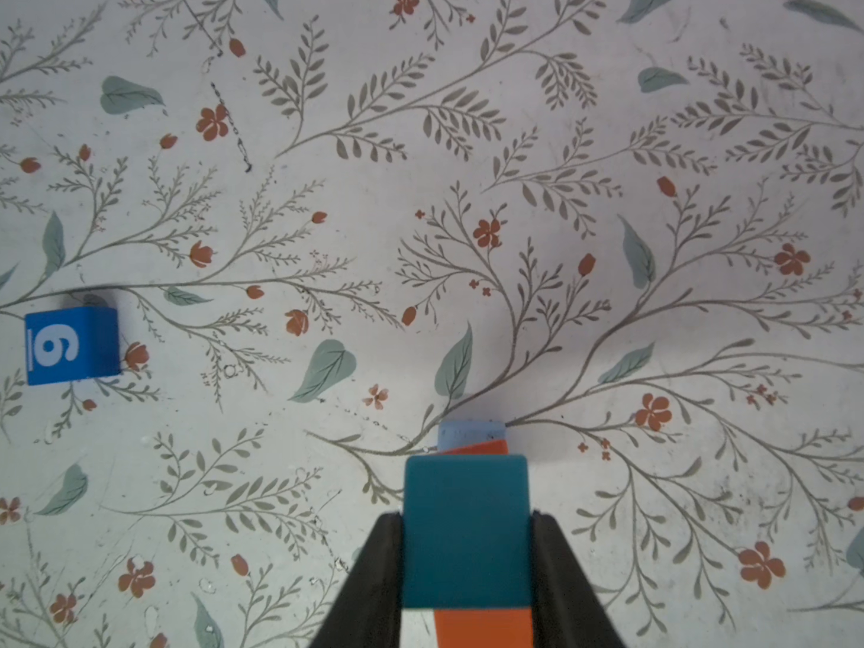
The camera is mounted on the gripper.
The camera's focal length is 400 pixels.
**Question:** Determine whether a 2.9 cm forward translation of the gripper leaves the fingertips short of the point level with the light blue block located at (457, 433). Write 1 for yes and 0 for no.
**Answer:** 1

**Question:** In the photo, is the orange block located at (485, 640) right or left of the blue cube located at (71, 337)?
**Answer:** right

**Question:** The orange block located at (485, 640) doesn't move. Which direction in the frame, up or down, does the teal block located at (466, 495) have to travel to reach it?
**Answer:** down

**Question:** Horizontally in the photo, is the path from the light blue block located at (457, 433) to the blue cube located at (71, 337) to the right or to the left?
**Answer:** left

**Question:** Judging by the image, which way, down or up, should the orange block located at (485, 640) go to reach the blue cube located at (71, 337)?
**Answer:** up

